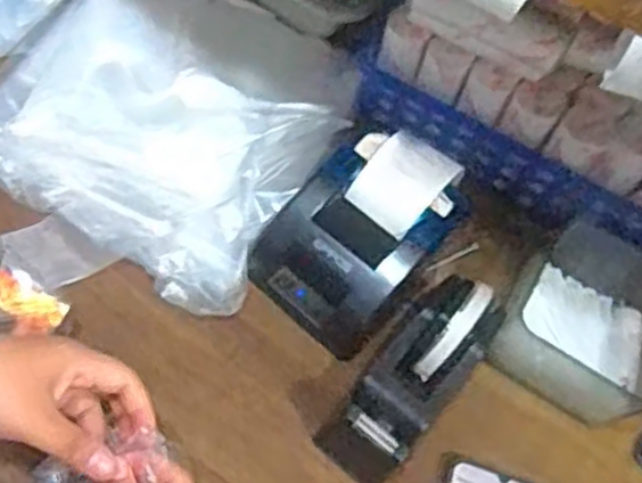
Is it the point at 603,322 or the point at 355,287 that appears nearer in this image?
the point at 355,287

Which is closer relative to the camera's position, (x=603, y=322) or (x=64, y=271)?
(x=64, y=271)

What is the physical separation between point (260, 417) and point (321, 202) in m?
0.18

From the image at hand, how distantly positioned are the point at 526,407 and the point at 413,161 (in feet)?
0.69

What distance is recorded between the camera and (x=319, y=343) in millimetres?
682

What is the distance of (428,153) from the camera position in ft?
2.15

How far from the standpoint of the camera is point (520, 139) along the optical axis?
2.307 feet

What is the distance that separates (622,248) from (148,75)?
17.19 inches

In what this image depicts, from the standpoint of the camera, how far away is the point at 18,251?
2.136 feet

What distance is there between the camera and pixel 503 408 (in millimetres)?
679

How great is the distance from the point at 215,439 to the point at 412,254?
8.22 inches

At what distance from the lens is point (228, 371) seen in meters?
0.65

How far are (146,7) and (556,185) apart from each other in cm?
41.1

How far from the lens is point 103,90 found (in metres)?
0.70

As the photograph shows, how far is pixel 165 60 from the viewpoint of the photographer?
73.4 centimetres

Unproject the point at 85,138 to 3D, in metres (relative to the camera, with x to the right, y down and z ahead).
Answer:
(-0.206, -0.090, 0.674)

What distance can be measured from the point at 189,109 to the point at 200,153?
0.05m

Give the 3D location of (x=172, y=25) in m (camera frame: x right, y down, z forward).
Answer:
(-0.146, -0.213, 0.763)

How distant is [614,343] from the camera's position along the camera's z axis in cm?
70.7

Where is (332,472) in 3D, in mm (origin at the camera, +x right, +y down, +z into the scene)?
(5, 174, 639)
